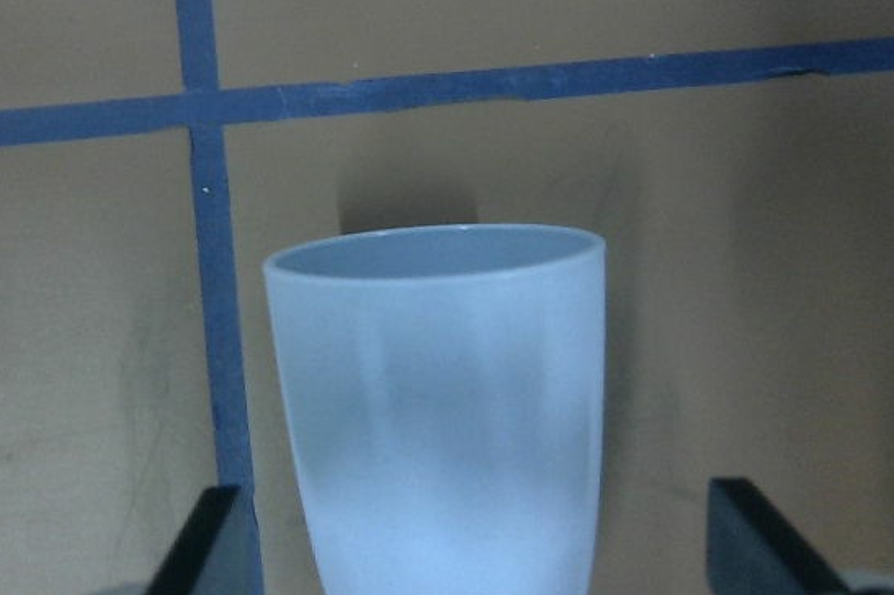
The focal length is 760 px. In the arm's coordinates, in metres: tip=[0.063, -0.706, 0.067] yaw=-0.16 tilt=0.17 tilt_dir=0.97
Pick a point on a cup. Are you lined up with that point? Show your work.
Cup: pixel (438, 347)
Where the gripper would land: (471, 499)
Error right in the picture: about -0.008 m
Error up in the picture: about 0.034 m
Picture right, in the arm's axes = (cos(yaw), sin(yaw)) = (cos(-0.16), sin(-0.16)) = (0.987, -0.159)
Picture up, in the arm's axes = (-sin(yaw), cos(yaw)) = (0.159, 0.987)
Move = error right * picture right + error up * picture up = -0.008 * (0.987, -0.159) + 0.034 * (0.159, 0.987) = (-0.002, 0.035) m
Goal = tip + move = (0.063, -0.706) + (-0.002, 0.035) = (0.061, -0.671) m
Distance to move = sqrt((-0.002)^2 + 0.035^2) = 0.035 m
Lined up (within 0.02 m)? 0.035 >= 0.02, so no
